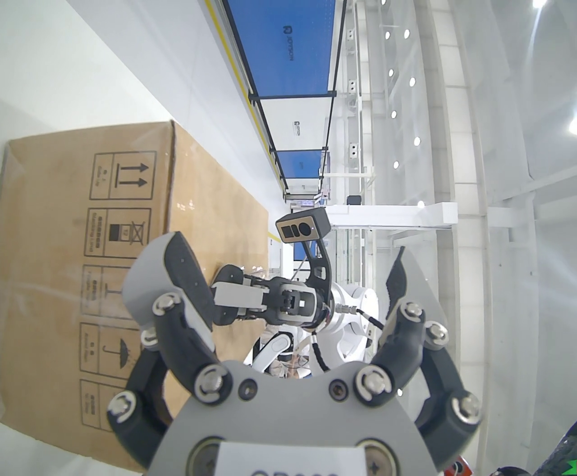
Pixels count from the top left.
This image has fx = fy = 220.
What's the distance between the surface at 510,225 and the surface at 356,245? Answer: 3599 mm
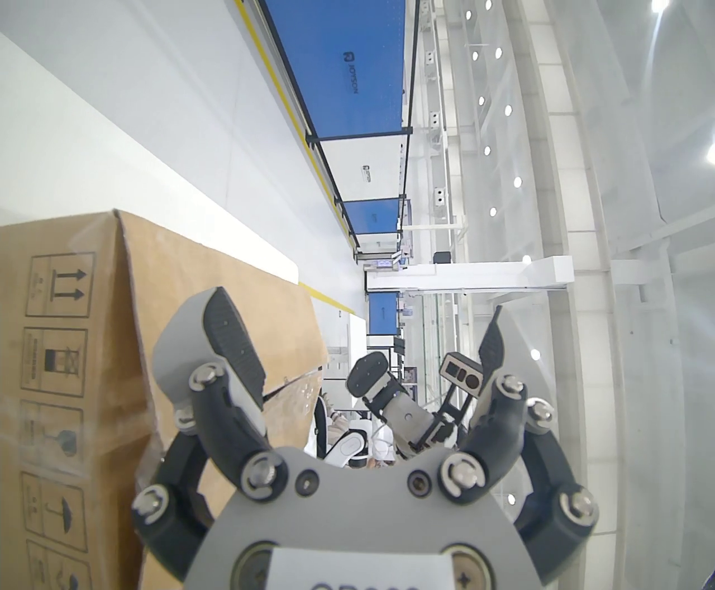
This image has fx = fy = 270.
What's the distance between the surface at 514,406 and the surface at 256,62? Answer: 2573 mm
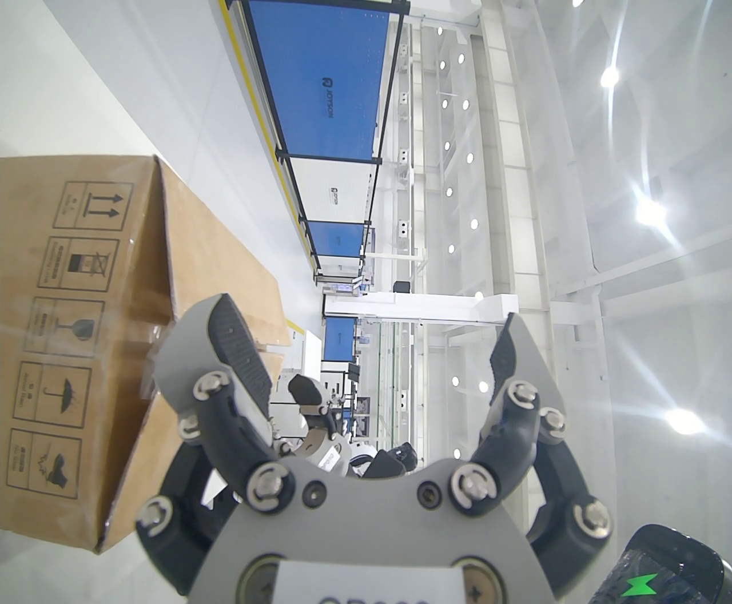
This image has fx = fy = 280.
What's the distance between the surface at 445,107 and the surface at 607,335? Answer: 6552 mm
